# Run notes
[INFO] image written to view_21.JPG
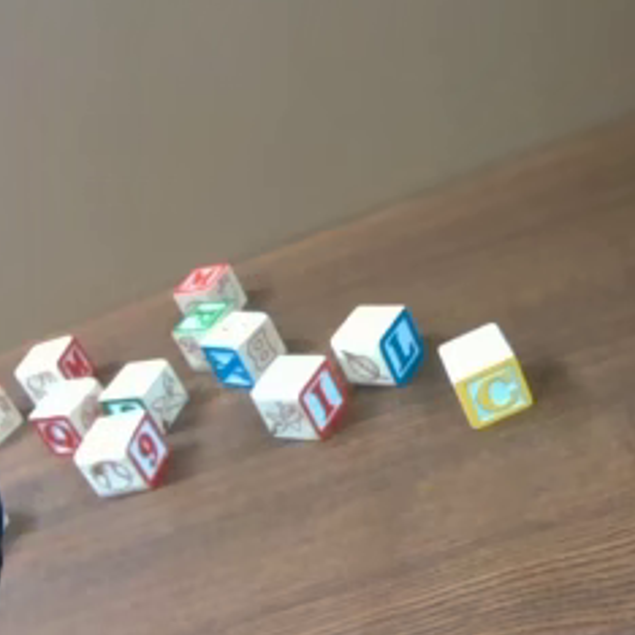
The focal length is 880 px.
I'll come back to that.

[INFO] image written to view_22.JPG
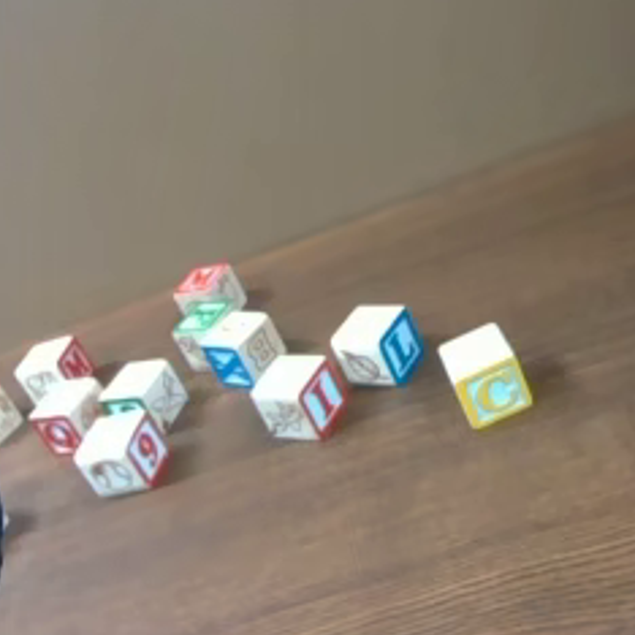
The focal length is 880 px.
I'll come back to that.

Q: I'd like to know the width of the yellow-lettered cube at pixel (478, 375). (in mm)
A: 31
